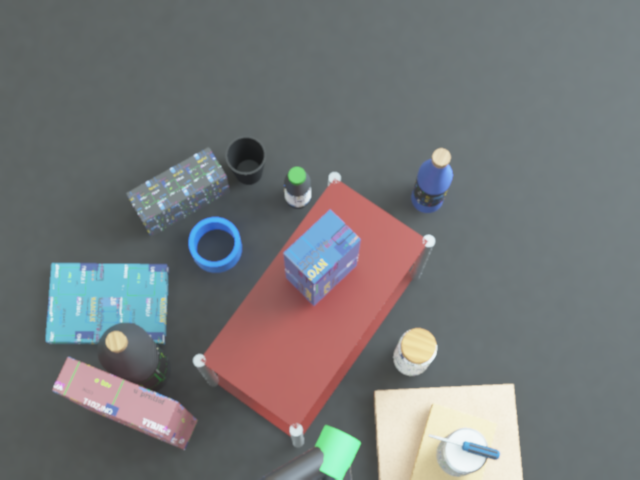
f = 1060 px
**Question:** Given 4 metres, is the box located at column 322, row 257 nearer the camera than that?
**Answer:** Yes

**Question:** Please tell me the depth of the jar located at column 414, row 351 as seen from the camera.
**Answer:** 1.79 metres

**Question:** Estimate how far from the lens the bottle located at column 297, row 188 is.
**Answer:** 1.90 metres

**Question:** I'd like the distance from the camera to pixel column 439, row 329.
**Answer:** 1.94 metres

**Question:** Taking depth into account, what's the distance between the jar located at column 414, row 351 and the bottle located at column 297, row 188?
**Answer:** 0.36 metres

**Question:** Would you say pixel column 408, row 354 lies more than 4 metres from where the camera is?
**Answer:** No

